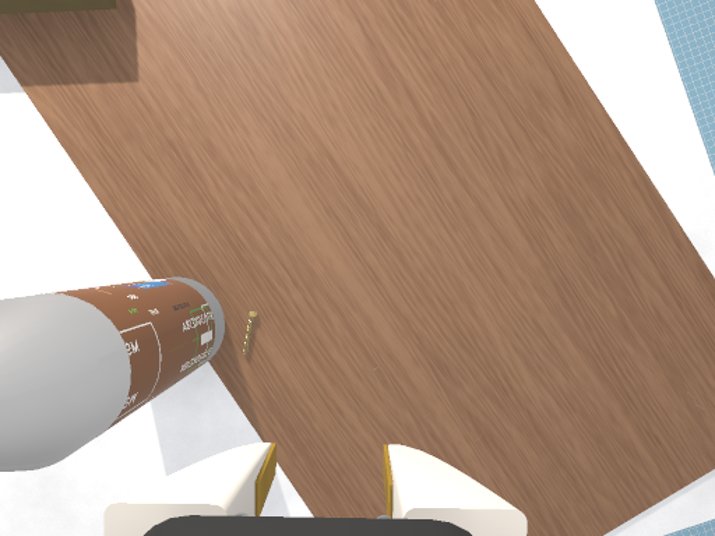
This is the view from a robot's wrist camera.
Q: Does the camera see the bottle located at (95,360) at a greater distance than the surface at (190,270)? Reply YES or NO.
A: NO.
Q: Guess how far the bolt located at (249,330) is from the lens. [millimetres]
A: 235 millimetres.
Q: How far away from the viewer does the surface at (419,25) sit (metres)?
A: 0.227 metres.
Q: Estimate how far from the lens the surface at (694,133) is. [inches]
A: 8.9 inches.
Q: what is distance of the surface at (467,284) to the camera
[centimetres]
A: 23.3 centimetres.
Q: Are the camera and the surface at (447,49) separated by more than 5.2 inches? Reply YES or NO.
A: YES.
